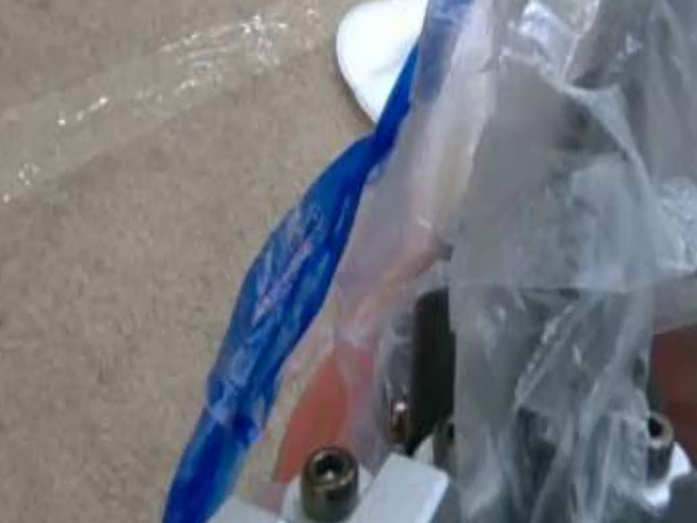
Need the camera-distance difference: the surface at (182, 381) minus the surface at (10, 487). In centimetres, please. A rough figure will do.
6
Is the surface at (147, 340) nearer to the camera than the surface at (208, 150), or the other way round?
surface at (147, 340)
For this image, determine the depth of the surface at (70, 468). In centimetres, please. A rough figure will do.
40
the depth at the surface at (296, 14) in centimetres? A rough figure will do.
61
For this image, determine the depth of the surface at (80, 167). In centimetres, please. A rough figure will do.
46
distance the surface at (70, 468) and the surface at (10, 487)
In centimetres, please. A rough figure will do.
3
